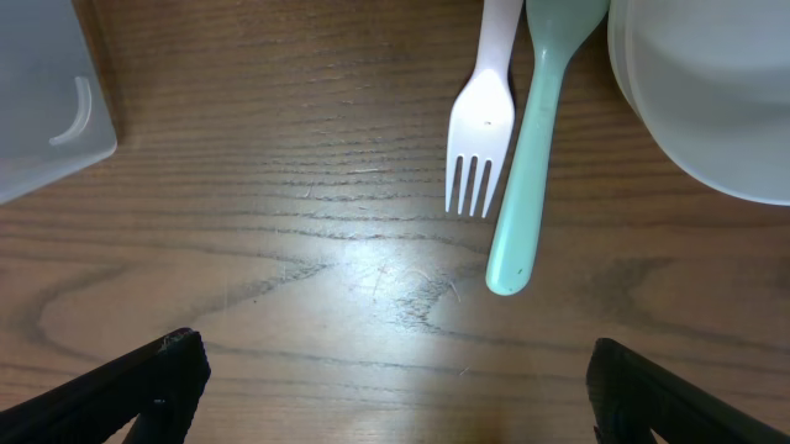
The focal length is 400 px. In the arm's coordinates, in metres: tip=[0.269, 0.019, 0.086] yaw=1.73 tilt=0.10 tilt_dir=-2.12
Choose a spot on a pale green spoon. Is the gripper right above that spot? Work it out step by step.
Pale green spoon: pixel (563, 20)
Spot straight below the gripper: (408, 219)
Offset right in the image ≈ 0.057 m
Offset up in the image ≈ 0.083 m
Image right, in the arm's axes = (cos(yaw), sin(yaw)) = (cos(1.73), sin(1.73)) = (-0.159, 0.987)
Image up, in the arm's axes = (-sin(yaw), cos(yaw)) = (-0.987, -0.159)
Move = offset right × image right + offset up × image up = 0.057 × (-0.159, 0.987) + 0.083 × (-0.987, -0.159) = (-0.091, 0.043) m
Goal = tip + move = (0.269, 0.019) + (-0.091, 0.043) = (0.178, 0.062) m
Distance to move = √((-0.091)² + 0.043²) = 0.101 m
Lined up (within 0.02 m)? 0.101 ≥ 0.02, so no
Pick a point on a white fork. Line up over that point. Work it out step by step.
White fork: pixel (484, 111)
Spot straight below the gripper: (408, 219)
Offset right in the image ≈ 0.030 m
Offset up in the image ≈ 0.050 m
Image right, in the arm's axes = (cos(yaw), sin(yaw)) = (cos(1.73), sin(1.73)) = (-0.159, 0.987)
Image up, in the arm's axes = (-sin(yaw), cos(yaw)) = (-0.987, -0.159)
Move = offset right × image right + offset up × image up = 0.030 × (-0.159, 0.987) + 0.050 × (-0.987, -0.159) = (-0.054, 0.022) m
Goal = tip + move = (0.269, 0.019) + (-0.054, 0.022) = (0.215, 0.041) m
Distance to move = √((-0.054)² + 0.022²) = 0.058 m
Already lined up (within 0.02 m)? 0.058 ≥ 0.02, so no
